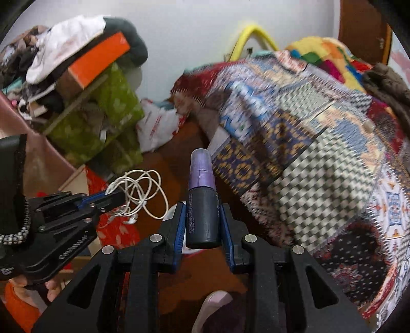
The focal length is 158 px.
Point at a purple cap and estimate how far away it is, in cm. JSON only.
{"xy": [201, 173], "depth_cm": 13.0}
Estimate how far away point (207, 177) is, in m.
0.13
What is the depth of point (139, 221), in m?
0.74
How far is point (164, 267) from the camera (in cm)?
6.7
